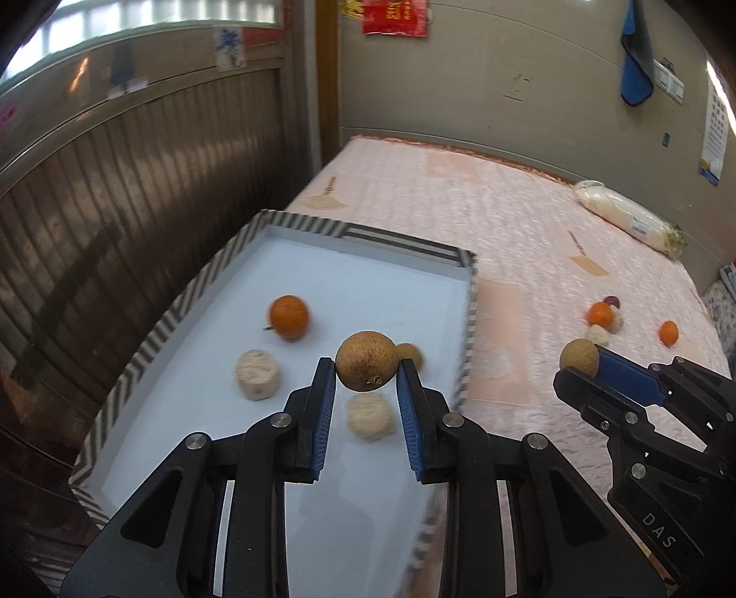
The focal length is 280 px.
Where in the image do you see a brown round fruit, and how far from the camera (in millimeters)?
(366, 364), 112 millimeters

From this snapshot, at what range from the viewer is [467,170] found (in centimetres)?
47.5

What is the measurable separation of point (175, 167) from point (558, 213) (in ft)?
2.00

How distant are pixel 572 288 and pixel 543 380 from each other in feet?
0.48

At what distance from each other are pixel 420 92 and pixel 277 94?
1.223ft

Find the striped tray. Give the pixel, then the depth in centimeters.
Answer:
(405, 242), 26.0 centimeters

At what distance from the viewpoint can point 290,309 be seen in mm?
202

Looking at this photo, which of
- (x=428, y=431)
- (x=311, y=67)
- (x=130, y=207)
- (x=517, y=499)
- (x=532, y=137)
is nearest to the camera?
(x=517, y=499)

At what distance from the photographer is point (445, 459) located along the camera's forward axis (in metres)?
0.07

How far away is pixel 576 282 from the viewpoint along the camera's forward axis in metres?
0.28

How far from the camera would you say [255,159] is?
470 millimetres

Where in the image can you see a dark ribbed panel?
(115, 221)

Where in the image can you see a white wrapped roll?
(626,221)

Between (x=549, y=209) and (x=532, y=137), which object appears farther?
(x=532, y=137)

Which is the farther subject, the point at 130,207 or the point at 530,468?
the point at 130,207

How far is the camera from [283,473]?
6.6cm

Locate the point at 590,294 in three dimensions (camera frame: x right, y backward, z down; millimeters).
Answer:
(279, -268, -8)

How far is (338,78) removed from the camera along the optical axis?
0.59 metres

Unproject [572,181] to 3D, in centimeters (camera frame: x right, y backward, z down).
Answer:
(53.1, -53.0, -30.4)

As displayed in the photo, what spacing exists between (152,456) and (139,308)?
21.7cm

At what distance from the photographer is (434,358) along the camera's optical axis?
0.21 meters
